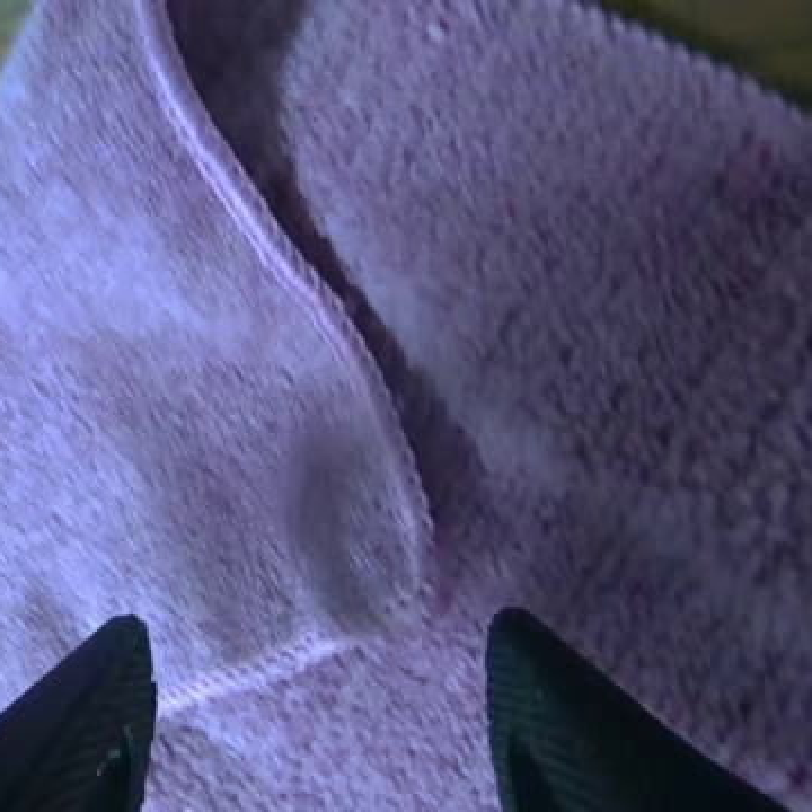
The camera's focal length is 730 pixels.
Please state the horizontal and vertical adjustment that aligns the gripper's axis with the purple microfibre cloth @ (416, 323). Use centimeters.
1.6 cm to the right and 3.6 cm up.
How far into the scene is the purple microfibre cloth, counting from the camera (centimeters)?
The camera is 10.9 cm from the purple microfibre cloth.
